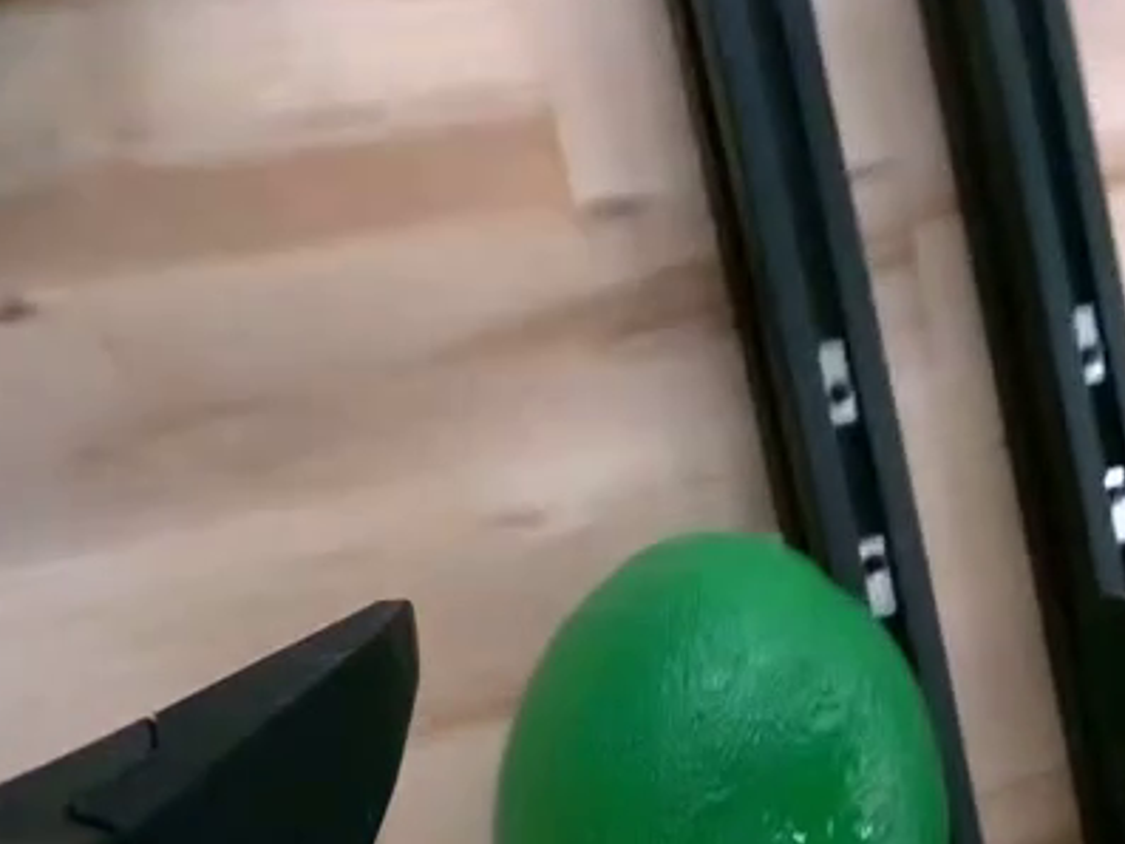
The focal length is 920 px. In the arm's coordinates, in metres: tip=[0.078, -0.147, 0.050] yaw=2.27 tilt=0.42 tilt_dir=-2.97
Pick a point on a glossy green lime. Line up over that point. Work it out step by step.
Glossy green lime: pixel (724, 814)
Going straight down, the gripper lands at: (706, 601)
Offset right in the picture ≈ -0.001 m
Offset up in the picture ≈ -0.027 m
Picture right, in the arm's axes = (cos(yaw), sin(yaw)) = (cos(2.27), sin(2.27)) = (-0.644, 0.765)
Picture up, in the arm's axes = (-sin(yaw), cos(yaw)) = (-0.765, -0.644)
Move = offset right * picture right + offset up * picture up = -0.001 * (-0.644, 0.765) + (-0.027) * (-0.765, -0.644) = (0.021, 0.017) m
Target = tip + move = (0.078, -0.147) + (0.021, 0.017) = (0.099, -0.130) m
Length of the move = sqrt(0.021^2 + 0.017^2) = 0.027 m
Lined up before moving (within 0.02 m)? 0.027 >= 0.02, so no
